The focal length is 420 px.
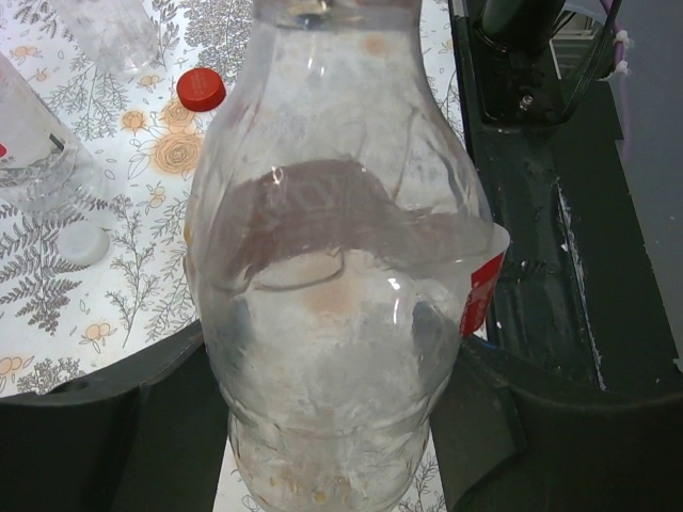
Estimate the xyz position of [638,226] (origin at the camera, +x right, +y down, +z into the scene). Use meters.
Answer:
(0.231, -0.025, 0.313)

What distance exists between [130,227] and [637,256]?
0.38m

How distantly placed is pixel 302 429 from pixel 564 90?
1.288 ft

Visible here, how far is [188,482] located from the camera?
0.309ft

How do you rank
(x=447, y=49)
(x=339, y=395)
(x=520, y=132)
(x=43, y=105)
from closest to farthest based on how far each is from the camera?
1. (x=339, y=395)
2. (x=43, y=105)
3. (x=520, y=132)
4. (x=447, y=49)

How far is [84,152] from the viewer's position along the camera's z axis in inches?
12.15

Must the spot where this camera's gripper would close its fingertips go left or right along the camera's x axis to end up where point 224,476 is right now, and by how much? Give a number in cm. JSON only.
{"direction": "left", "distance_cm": 6.4}

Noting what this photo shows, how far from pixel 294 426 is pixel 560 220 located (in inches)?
11.88

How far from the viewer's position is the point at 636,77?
37.1cm

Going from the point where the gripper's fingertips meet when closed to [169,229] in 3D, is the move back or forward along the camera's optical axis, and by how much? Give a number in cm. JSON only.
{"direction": "forward", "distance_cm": 16.6}

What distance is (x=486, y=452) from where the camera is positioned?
81 millimetres

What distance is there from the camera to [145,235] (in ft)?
1.03

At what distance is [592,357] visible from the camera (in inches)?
10.91

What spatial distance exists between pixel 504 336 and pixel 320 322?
0.24 meters

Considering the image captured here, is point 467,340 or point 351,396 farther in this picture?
point 467,340

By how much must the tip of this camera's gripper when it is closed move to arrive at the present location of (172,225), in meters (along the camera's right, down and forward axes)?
(-0.121, -0.044, 0.167)

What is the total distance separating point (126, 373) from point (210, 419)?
0.04m

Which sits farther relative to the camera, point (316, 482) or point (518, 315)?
point (518, 315)

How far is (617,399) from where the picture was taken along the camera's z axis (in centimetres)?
7.2

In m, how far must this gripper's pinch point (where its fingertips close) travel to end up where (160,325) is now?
0.18

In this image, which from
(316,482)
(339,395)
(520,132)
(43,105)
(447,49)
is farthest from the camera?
(447,49)

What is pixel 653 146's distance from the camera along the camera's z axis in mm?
342

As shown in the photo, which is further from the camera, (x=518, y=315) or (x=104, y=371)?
(x=518, y=315)

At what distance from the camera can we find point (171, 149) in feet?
1.13

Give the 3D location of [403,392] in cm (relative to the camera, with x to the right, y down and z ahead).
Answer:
(1.4, 2.7, 8.4)

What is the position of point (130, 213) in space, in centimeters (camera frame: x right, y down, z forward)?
(-15.6, -3.6, 32.1)

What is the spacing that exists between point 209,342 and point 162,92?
0.34m
